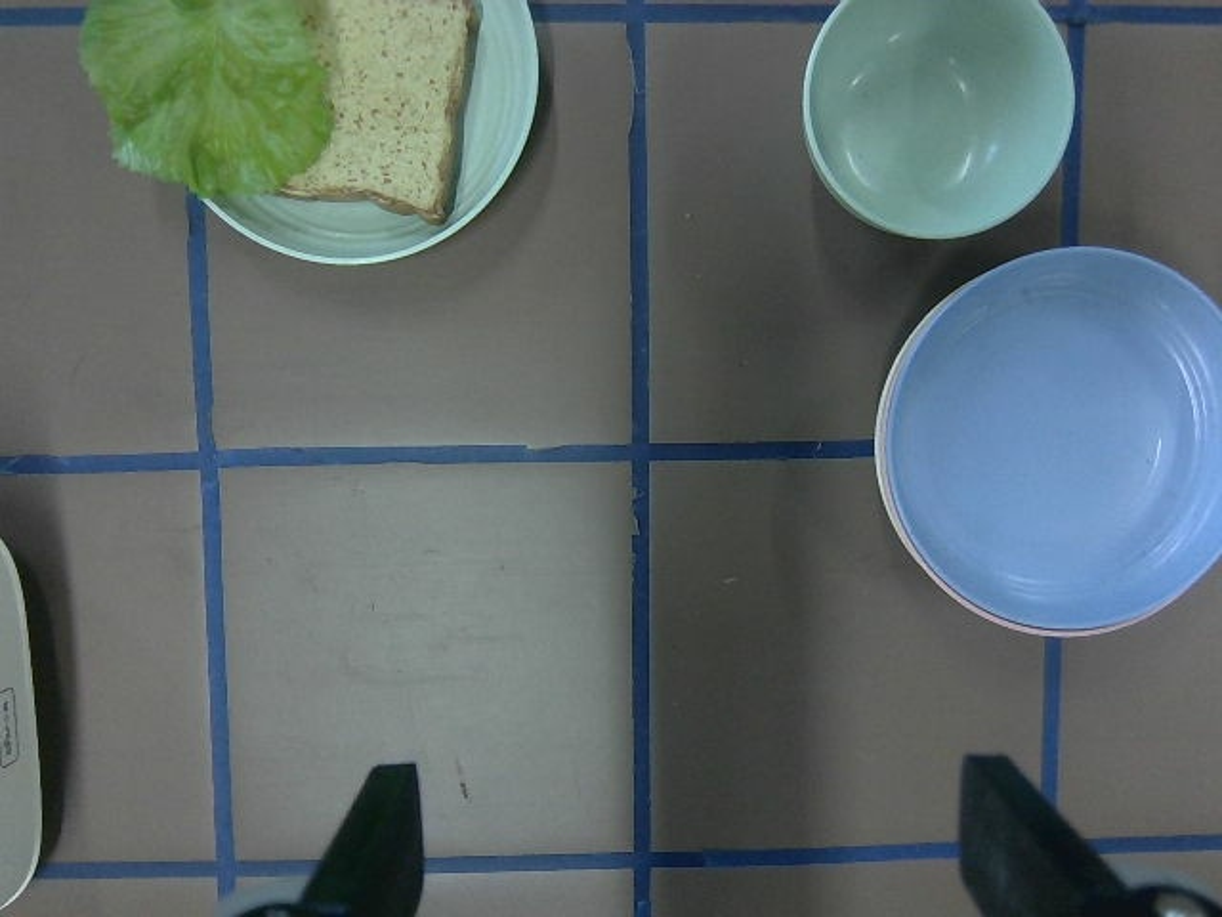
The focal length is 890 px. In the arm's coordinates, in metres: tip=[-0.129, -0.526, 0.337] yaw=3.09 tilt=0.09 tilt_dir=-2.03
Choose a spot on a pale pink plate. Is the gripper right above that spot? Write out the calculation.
Pale pink plate: at (884, 469)
Where the gripper would land: (622, 543)
Gap right in the image ≈ 0.141 m
Gap up in the image ≈ 0.041 m
Image right, in the arm's axes = (cos(yaw), sin(yaw)) = (cos(3.09), sin(3.09)) = (-0.999, 0.052)
Image up, in the arm's axes = (-sin(yaw), cos(yaw)) = (-0.052, -0.999)
Move = gap right × image right + gap up × image up = 0.141 × (-0.999, 0.052) + 0.041 × (-0.052, -0.999) = (-0.143, -0.034) m
Target = tip + move = (-0.129, -0.526) + (-0.143, -0.034) = (-0.272, -0.560) m
Distance to move = √((-0.143)² + (-0.034)²) = 0.147 m
Lined up (within 0.02 m)? 0.147 ≥ 0.02, so no
